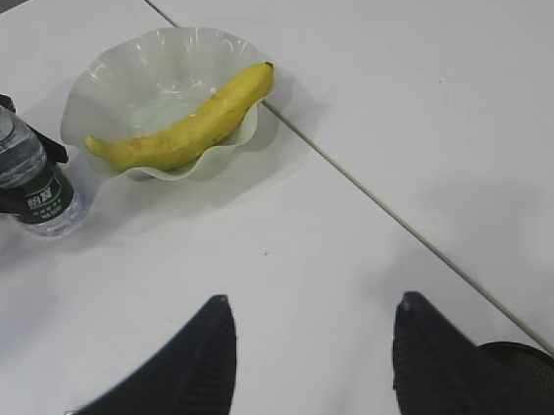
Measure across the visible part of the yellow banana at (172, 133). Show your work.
Physical size ≈ 16.8 cm
Opposite edges: (108, 161), (266, 94)
Apparent size = √((266 − 108)² + (161 − 94)²) = 172 px
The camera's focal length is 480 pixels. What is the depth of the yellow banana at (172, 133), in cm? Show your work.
Distance from the camera = focal length × physical size / apparent size = 480 × 16.8 / 172 = 46.9 cm
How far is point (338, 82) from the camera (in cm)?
57.4
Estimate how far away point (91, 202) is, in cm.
50.8
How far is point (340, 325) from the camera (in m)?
0.407
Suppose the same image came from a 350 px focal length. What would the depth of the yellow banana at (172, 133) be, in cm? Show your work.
Distance from the camera = focal length × physical size / apparent size = 350 × 16.8 / 172 = 34.2 cm
